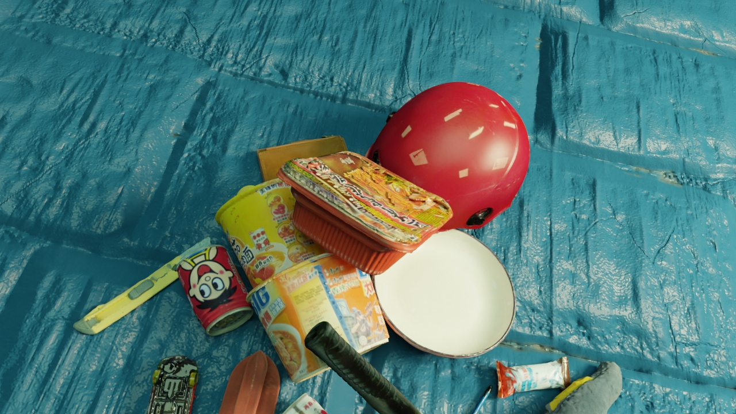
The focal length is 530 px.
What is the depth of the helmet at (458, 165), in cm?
71.9
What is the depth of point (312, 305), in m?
0.558
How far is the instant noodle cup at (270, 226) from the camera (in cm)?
66.0
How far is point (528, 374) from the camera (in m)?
0.654
